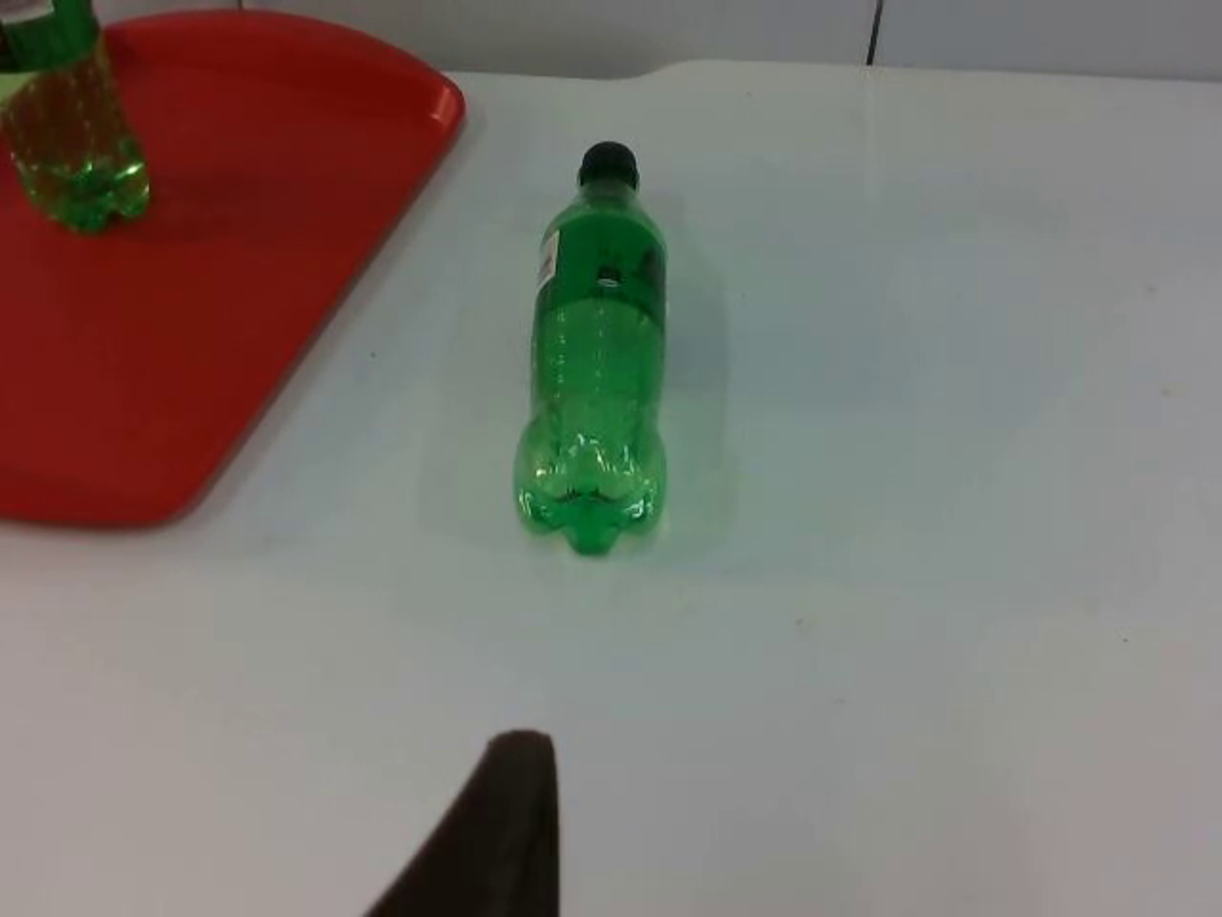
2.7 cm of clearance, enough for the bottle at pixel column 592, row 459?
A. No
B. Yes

A

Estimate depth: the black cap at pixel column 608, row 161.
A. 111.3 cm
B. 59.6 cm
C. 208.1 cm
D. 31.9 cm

B

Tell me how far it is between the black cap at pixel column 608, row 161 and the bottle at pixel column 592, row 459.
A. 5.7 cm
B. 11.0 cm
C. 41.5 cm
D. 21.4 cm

D

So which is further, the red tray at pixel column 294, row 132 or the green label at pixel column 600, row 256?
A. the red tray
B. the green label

A

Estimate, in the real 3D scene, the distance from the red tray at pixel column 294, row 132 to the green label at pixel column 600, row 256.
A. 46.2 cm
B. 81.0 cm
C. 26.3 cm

C

